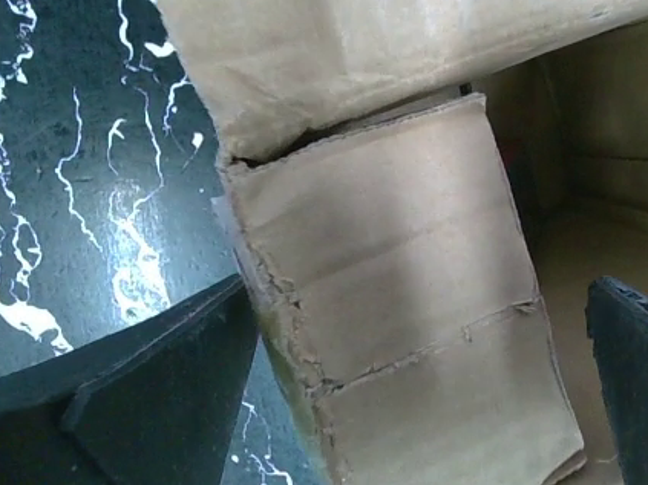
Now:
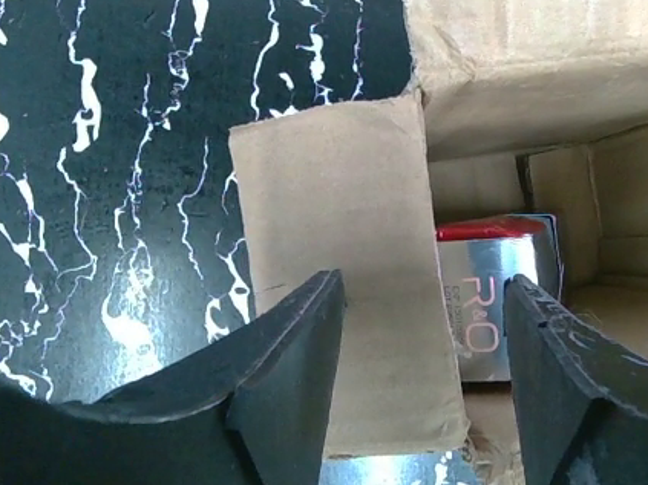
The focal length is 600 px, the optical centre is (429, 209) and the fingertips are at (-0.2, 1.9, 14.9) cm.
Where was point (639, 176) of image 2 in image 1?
[602, 88]
